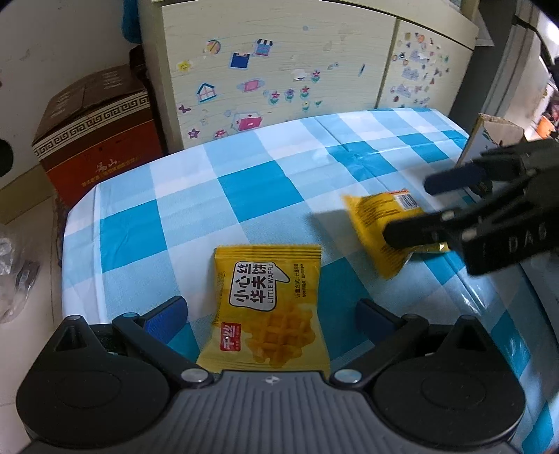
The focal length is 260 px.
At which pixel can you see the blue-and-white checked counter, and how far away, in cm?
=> x=252, y=195, 20 cm
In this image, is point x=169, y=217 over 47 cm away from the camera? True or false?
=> False
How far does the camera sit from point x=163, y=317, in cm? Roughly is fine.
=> 11
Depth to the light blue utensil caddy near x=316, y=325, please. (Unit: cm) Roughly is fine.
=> Light blue utensil caddy not found
